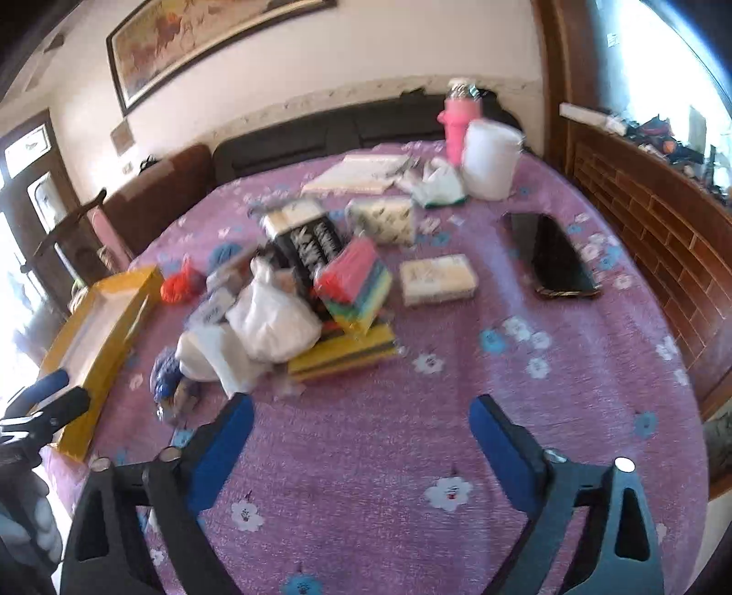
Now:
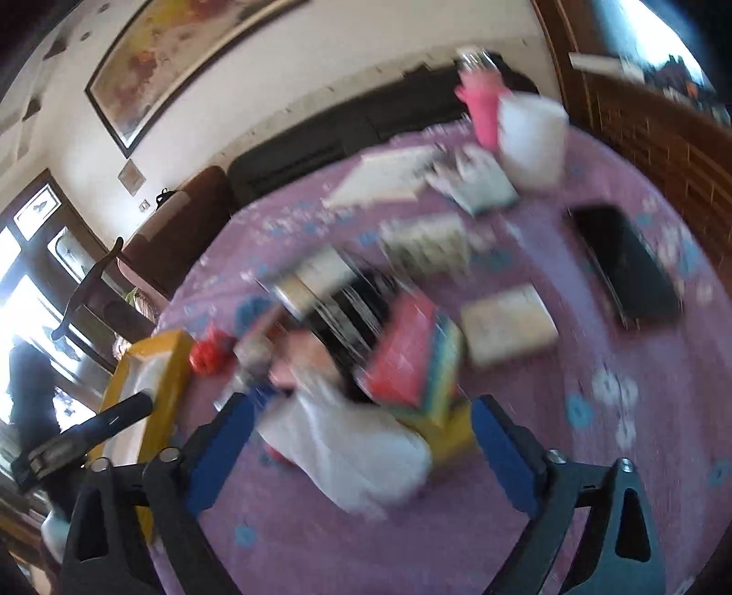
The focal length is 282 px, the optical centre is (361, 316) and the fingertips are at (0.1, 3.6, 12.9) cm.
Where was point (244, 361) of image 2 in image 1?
[214, 284]
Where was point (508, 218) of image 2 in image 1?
[454, 211]
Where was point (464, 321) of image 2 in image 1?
[401, 271]
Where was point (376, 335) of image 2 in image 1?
[330, 259]
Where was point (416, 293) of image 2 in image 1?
[366, 239]
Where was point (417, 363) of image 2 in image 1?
[358, 276]
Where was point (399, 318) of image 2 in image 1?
[350, 248]
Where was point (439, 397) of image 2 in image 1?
[368, 308]
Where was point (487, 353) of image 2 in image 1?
[417, 291]
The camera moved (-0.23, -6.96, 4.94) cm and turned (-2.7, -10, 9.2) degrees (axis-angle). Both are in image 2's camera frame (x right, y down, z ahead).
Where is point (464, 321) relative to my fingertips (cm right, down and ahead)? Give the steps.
Same point in image 1: (401, 271)
Lens distortion: small
Corrected for the turn = (401, 271) rotated by (2.7, 10, -9.2) degrees = (444, 245)
Disparity in y = 245 - 321 = -76 px
Pixels from centre = 245 - 316 = -71 px
Depth = (focal length * move down - pixels from centre * move ahead) / disparity = (282 * (-6.96) - (-71) * 4.94) / (-76) = (-1962.72 - (-350.74)) / (-76) = -1611.98 / (-76) = 21.2 cm
Right of the camera: about 8.1 cm
Down from the camera: about 0.4 cm
Offset = (right, down, depth) - fingertips = (8.1, 0.4, 21.2) - (0.1, 3.6, 12.9) = (8.0, -3.2, 8.3) cm
If I closed now, would that point be between the fingertips? no
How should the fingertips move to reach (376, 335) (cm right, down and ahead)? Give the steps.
Same point in image 1: (330, 259)
Lens distortion: small
Corrected for the turn = (330, 259) rotated by (2.7, 10, -9.2) degrees = (369, 247)
Disparity in y = 247 - 335 = -88 px
Pixels from centre = 247 - 316 = -69 px
Depth = (focal length * move down - pixels from centre * move ahead) / disparity = (282 * (-6.96) - (-69) * 4.94) / (-88) = (-1962.72 - (-340.86)) / (-88) = -1621.86 / (-88) = 18.4 cm
Right of the camera = (x - centre x) * depth / focal length = (376 - 361) * 18.4 / 282 = 1.0 cm
Down from the camera = (y - centre y) * depth / focal length = (335 - 316) * 18.4 / 282 = 1.2 cm
Offset = (right, down, depth) - fingertips = (1.0, 1.2, 18.4) - (0.1, 3.6, 12.9) = (0.9, -2.4, 5.5) cm
If I closed now, would that point be between the fingertips? no
